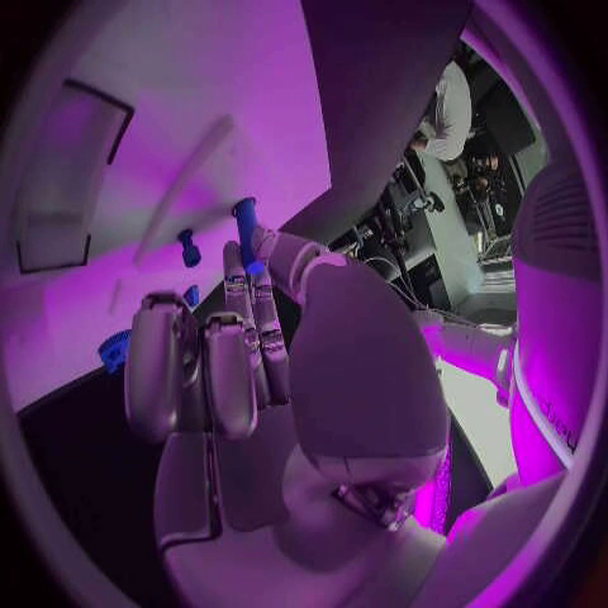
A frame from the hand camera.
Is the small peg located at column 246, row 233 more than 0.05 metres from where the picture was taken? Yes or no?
Yes.

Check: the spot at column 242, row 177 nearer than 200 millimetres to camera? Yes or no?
Yes.

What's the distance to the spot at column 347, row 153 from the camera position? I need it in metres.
~0.153 metres.

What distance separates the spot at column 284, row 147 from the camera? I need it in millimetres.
~102 millimetres.

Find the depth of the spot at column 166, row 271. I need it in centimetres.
~12.5 centimetres.

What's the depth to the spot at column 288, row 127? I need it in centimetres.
~8.7 centimetres.

